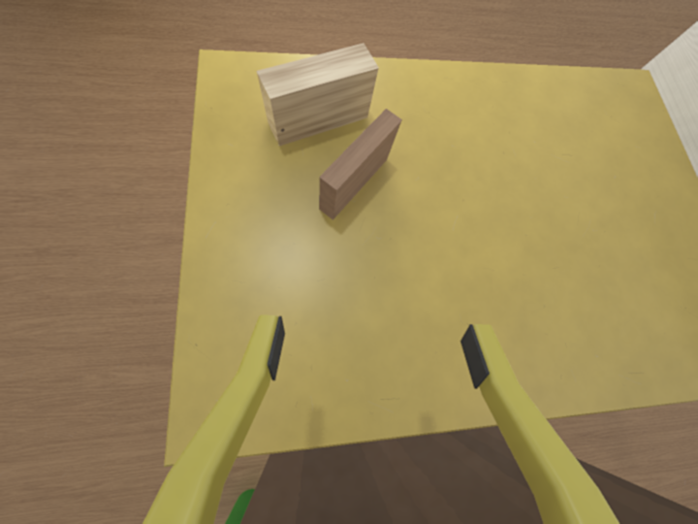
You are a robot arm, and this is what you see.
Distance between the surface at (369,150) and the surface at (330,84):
4 in
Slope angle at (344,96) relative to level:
90 deg
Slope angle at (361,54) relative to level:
0 deg
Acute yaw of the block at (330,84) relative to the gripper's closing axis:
28 deg
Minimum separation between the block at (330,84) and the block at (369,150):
2 in
